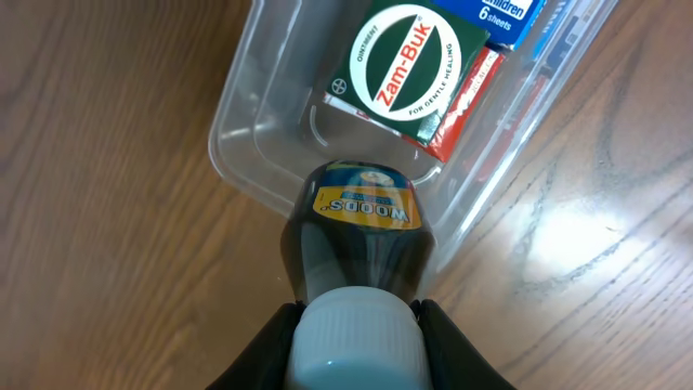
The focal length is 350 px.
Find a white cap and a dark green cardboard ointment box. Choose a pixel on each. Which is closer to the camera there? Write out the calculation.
White cap: pixel (357, 347), depth ~ 6.8 cm
Dark green cardboard ointment box: pixel (417, 47), depth ~ 18.2 cm
Comparison: 6.8 < 18.2
Closer to the camera: white cap
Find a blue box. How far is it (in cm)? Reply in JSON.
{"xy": [506, 16], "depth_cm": 18.1}
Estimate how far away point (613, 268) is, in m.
0.24
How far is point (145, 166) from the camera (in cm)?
30.0
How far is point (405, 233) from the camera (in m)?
0.11
